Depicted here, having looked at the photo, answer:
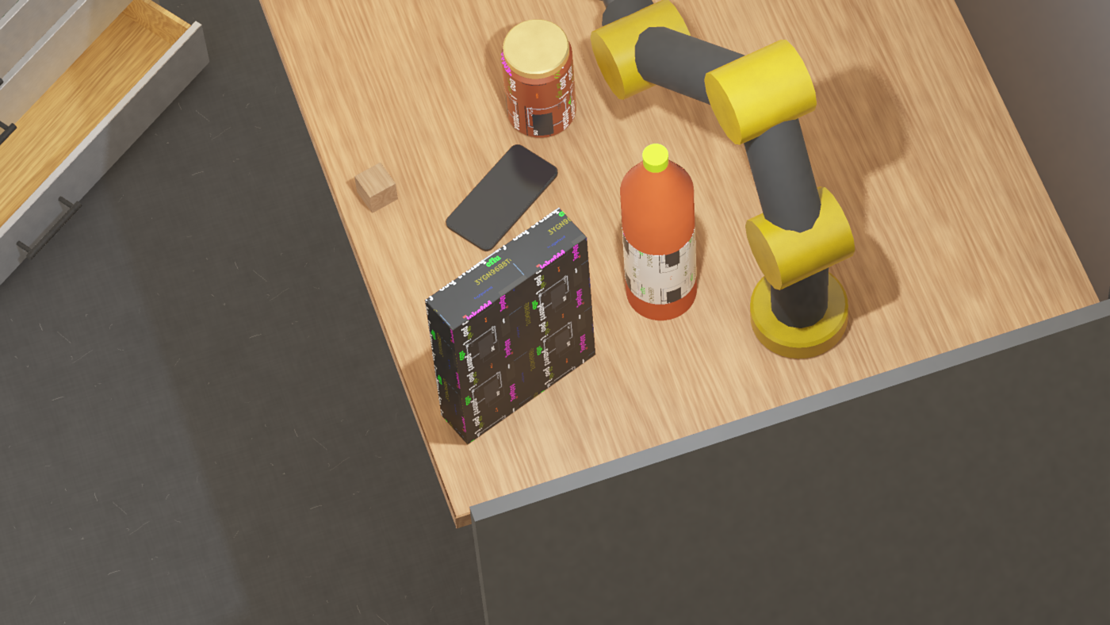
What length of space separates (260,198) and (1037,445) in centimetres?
169.5

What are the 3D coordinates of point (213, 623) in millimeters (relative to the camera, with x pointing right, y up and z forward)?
(-488, -445, 5810)

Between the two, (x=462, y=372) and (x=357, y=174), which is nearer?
(x=462, y=372)

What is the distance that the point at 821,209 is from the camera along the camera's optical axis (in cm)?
480.4

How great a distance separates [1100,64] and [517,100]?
2.601 ft

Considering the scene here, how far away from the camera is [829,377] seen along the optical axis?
16.262 feet

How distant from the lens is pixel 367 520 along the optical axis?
5883 mm

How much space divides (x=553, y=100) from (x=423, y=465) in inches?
39.22

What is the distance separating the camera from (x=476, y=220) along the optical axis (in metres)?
5.083

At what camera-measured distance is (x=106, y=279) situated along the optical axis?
6110 mm

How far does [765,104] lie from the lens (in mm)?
4682

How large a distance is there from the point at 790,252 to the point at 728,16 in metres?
0.544

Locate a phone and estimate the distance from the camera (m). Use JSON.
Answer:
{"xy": [502, 197], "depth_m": 5.099}

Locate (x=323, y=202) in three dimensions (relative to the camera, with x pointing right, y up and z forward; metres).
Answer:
(-0.352, 0.167, 6.162)

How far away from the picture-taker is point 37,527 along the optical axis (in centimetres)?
590.2

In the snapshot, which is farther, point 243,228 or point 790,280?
point 243,228

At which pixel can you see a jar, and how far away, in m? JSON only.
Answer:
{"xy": [538, 78], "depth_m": 5.038}

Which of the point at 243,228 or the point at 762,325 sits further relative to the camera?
the point at 243,228

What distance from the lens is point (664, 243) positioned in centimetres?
485.2
